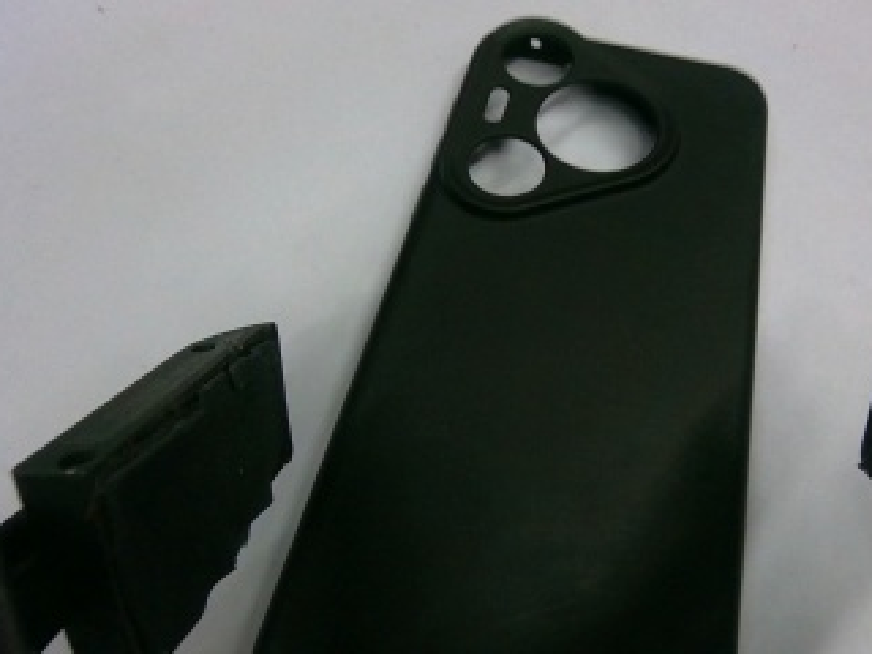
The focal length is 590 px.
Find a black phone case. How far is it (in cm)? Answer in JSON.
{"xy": [521, 524], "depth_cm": 10.2}
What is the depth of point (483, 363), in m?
0.11
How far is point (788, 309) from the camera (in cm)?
13.3
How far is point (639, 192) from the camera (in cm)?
13.3
